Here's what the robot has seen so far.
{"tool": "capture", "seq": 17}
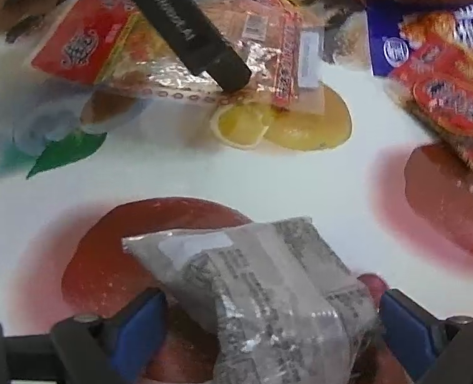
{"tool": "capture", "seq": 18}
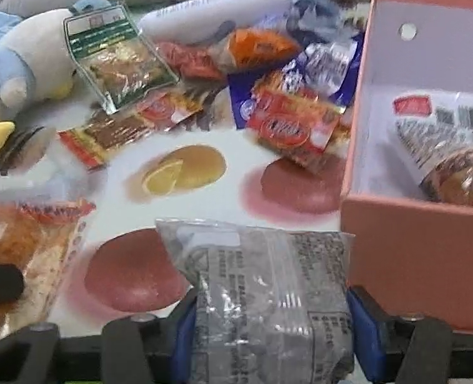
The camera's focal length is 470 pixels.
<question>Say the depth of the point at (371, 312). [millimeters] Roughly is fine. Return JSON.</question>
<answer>{"result_mm": 109}</answer>
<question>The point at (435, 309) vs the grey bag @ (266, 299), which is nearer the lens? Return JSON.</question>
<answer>{"result": "grey bag @ (266, 299)"}</answer>
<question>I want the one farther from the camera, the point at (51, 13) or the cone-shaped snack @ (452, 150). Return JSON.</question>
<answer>{"result": "point at (51, 13)"}</answer>
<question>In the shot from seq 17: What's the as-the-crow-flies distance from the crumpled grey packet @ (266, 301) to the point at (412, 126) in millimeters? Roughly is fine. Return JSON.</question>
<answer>{"result_mm": 178}</answer>
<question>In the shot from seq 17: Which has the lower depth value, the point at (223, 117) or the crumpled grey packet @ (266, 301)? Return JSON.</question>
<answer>{"result": "crumpled grey packet @ (266, 301)"}</answer>
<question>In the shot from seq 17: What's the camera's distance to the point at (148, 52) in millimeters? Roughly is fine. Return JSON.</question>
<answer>{"result_mm": 279}</answer>
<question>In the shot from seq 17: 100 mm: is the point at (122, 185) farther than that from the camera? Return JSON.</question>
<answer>{"result": true}</answer>
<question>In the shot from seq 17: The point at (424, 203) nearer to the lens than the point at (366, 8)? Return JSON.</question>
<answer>{"result": true}</answer>
